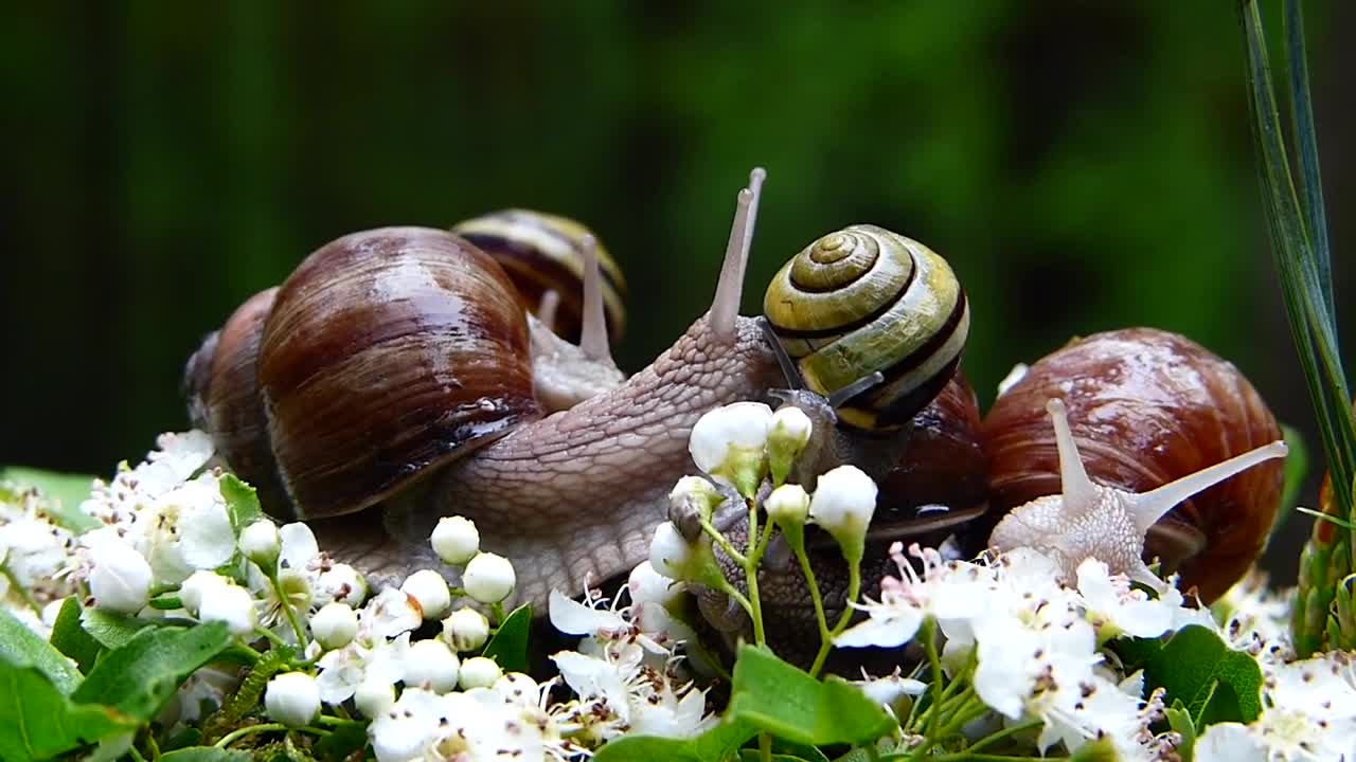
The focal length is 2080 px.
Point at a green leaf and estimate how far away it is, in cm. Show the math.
Location: (803, 703)
Edges: (734, 679), (889, 732)
Apparent size = √((889 − 734)² + (732 − 679)²) = 164 px
True size ≈ 1.5 cm
Distance from the camera = focal length × true size / apparent size = 2080 × 1.5 / 164 = 19.0 cm
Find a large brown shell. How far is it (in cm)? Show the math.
Location: (1146, 442)
Edges: (1021, 380), (1277, 507)
Apparent size = √((1277 − 1021)² + (507 − 380)²) = 286 px
True size ≈ 3.7 cm
Distance from the camera = focal length × true size / apparent size = 2080 × 3.7 / 286 = 26.9 cm
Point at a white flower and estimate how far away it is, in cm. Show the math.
Location: (628, 694)
Edges: (552, 659), (712, 723)
Apparent size = √((712 − 552)² + (723 − 659)²) = 172 px
True size ≈ 1.8 cm
Distance from the camera = focal length × true size / apparent size = 2080 × 1.8 / 172 = 21.8 cm
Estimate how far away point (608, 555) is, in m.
0.254
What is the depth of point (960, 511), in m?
0.257
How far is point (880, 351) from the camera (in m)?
0.242
